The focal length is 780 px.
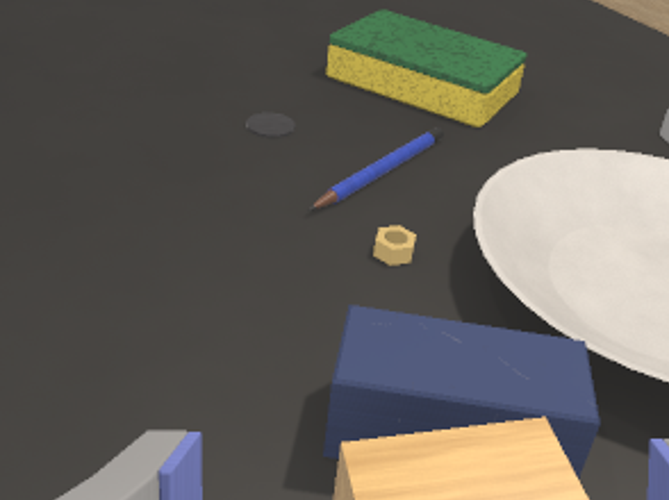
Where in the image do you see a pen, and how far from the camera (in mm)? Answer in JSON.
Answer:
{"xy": [378, 169], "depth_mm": 376}

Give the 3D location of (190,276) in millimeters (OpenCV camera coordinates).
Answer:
(-55, 10, 309)

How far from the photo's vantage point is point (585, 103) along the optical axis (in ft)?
1.579

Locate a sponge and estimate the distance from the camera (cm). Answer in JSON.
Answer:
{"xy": [426, 67], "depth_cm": 43.4}

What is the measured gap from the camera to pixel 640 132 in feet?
1.487

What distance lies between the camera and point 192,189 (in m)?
0.359

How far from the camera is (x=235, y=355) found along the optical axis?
276 millimetres

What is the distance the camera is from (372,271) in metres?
0.320

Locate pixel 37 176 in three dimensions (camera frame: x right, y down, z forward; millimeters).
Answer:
(-131, -33, 357)

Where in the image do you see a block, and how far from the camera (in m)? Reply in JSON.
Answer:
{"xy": [456, 380], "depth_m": 0.226}

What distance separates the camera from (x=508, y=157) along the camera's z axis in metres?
0.411

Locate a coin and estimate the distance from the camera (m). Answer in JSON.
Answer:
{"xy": [269, 126], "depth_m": 0.411}

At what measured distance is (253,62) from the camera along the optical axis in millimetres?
482

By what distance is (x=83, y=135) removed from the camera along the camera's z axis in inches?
15.35

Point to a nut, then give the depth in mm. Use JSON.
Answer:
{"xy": [394, 244], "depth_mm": 322}
